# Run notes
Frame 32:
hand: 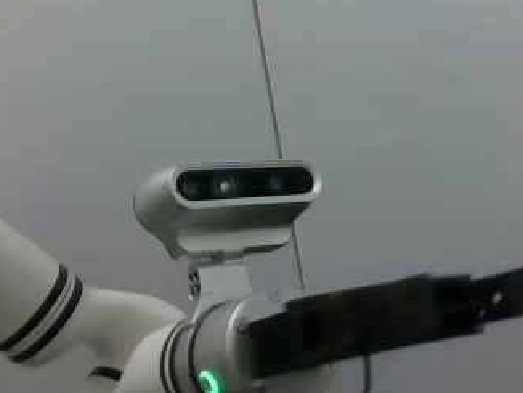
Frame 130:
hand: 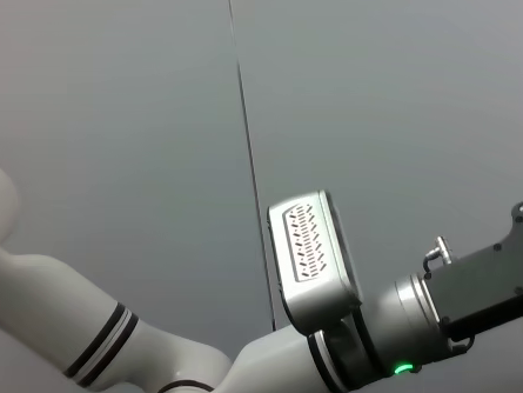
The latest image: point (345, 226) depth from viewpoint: 85 centimetres
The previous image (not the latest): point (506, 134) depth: 84 centimetres
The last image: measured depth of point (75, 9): 82 centimetres
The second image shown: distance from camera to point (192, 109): 83 centimetres
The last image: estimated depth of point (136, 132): 83 centimetres
